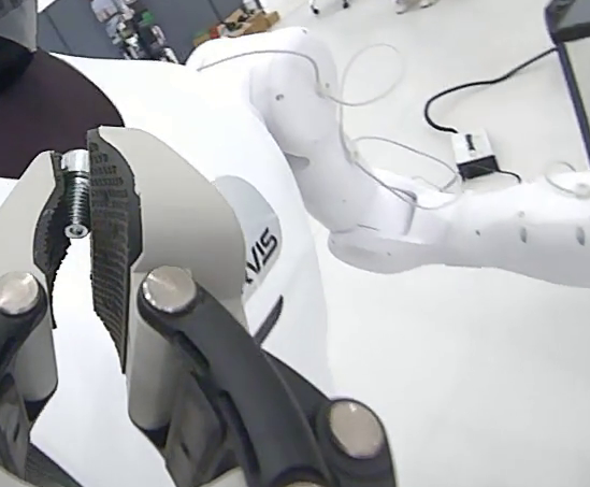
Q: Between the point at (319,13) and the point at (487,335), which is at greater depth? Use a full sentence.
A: Of the point at (319,13) and the point at (487,335), the one farther from the camera is the point at (319,13).
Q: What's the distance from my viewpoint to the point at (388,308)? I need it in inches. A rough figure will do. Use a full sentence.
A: Relative to the camera, the point at (388,308) sits at a depth of 73 inches.
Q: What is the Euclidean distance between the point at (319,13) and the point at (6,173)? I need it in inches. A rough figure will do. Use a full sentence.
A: The point at (6,173) lies at a distance from the point at (319,13) of about 202 inches.
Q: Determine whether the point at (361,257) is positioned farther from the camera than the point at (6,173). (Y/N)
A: Y
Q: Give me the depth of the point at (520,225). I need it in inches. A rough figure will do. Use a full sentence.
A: From the lens, the point at (520,225) is about 23 inches away.
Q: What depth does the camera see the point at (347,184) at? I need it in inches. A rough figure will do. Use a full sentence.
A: The depth of the point at (347,184) is 23 inches.
